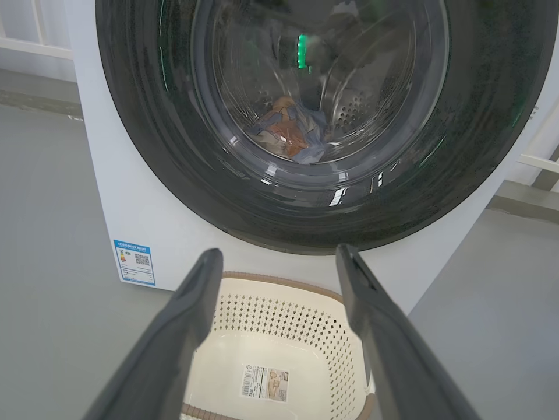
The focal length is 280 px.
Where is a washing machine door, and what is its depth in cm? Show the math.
Location: (148, 146)
Opposite edges: (124, 127), (523, 127)
Size in pixels = 523 − 124 = 399 px
Real size ≈ 47.0 cm
Depth = focal length × real size / size in pixels = 280 × 47.0 / 399 = 33.0 cm
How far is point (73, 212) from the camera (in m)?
0.710
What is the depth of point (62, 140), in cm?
95.8
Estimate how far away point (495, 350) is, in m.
0.621
